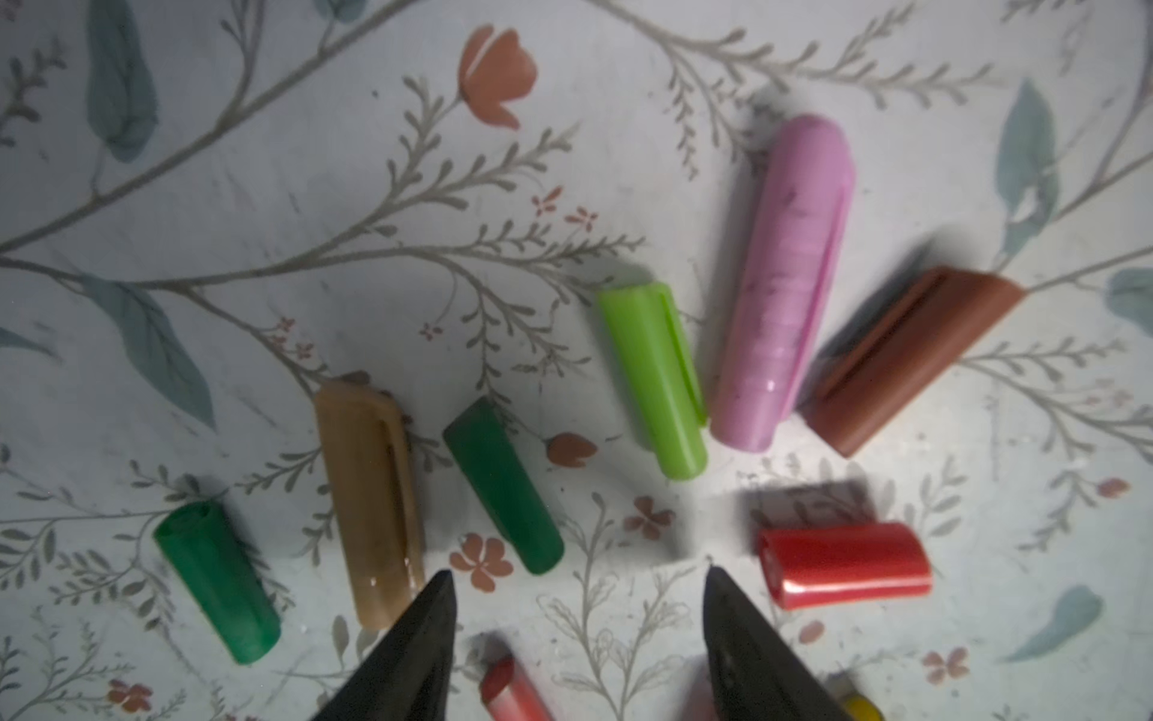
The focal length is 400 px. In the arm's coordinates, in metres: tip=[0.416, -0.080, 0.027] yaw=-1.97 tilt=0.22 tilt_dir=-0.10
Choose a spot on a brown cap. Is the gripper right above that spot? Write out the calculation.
Brown cap: at (955, 304)
Spot straight below the gripper: (576, 555)
Offset right in the picture: about 0.072 m
Offset up in the picture: about 0.063 m
Picture right, in the arm's axes = (cos(yaw), sin(yaw)) = (cos(-1.97), sin(-1.97)) = (-0.389, -0.921)
Picture up, in the arm's axes = (-sin(yaw), cos(yaw)) = (0.921, -0.389)
Move = offset right * picture right + offset up * picture up = 0.072 * (-0.389, -0.921) + 0.063 * (0.921, -0.389) = (0.030, -0.091) m
Goal = tip + move = (0.416, -0.080) + (0.030, -0.091) = (0.446, -0.171) m
Length of the move = sqrt(0.030^2 + (-0.091)^2) = 0.096 m
Lined up (within 0.02 m)? 0.096 >= 0.02, so no
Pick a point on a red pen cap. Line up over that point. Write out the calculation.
Red pen cap: at (847, 564)
Spot straight below the gripper: (576, 555)
Offset right in the picture: about 0.060 m
Offset up in the picture: about 0.010 m (measured parallel to the ground, though from here the point appears below the landing spot)
Picture right, in the arm's axes = (cos(yaw), sin(yaw)) = (cos(-1.97), sin(-1.97)) = (-0.389, -0.921)
Picture up, in the arm's axes = (-sin(yaw), cos(yaw)) = (0.921, -0.389)
Move = offset right * picture right + offset up * picture up = 0.060 * (-0.389, -0.921) + 0.010 * (0.921, -0.389) = (-0.014, -0.059) m
Goal = tip + move = (0.416, -0.080) + (-0.014, -0.059) = (0.402, -0.139) m
Length of the move = sqrt((-0.014)^2 + (-0.059)^2) = 0.061 m
Lined up already (within 0.02 m)? 0.061 >= 0.02, so no
